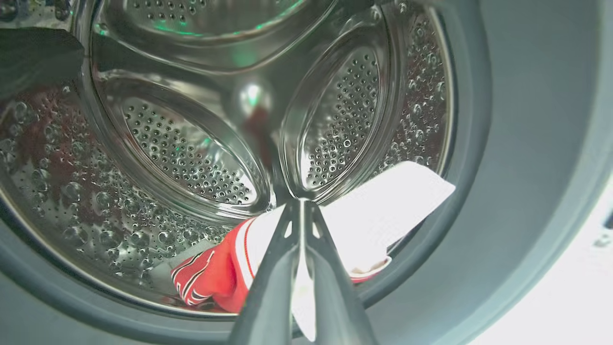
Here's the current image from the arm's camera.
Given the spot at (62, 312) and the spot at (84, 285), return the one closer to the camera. The spot at (62, 312)
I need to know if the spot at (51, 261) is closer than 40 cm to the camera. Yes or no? Yes
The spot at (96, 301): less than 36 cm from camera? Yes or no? Yes
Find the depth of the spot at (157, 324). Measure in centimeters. Approximately 19.1 cm
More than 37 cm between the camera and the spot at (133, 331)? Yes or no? No
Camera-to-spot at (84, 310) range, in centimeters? Approximately 17.2 cm
